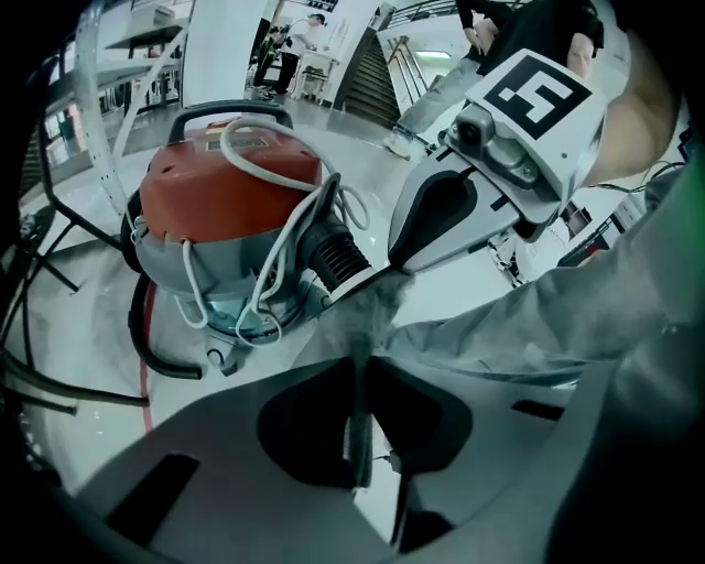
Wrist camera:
What's the z-distance of point (410,186) from the camera? No need to be exact. Tell me briefly.

141 mm or so.

Between point (405,257) and point (246,270), which is further from where the shot was taken? Tell me briefly.

Point (246,270) lies farther out.

Could you work out the distance between point (410,186) and point (220,250)? No need to be exact. Tell me briefly.

I get 192 mm.

